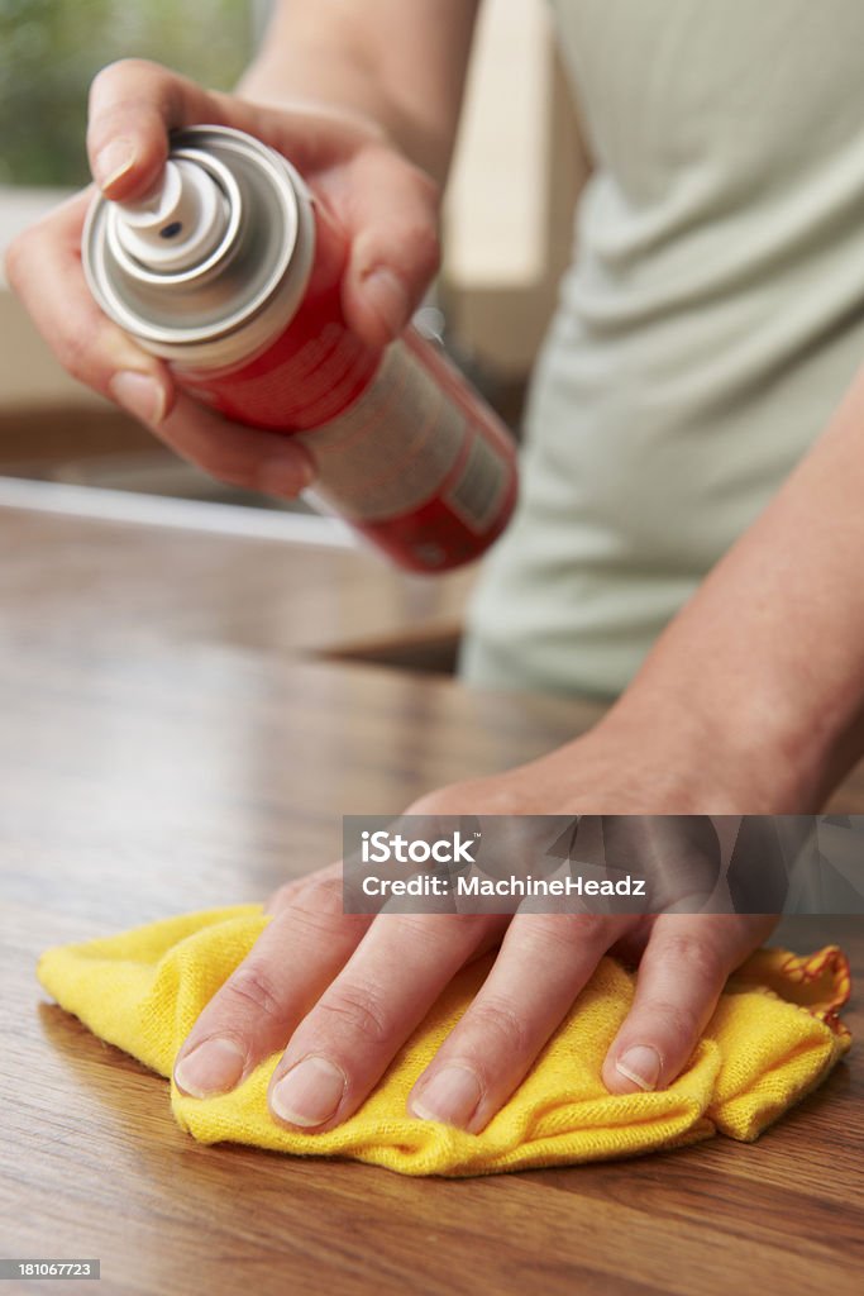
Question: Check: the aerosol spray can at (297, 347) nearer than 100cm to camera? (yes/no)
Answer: yes

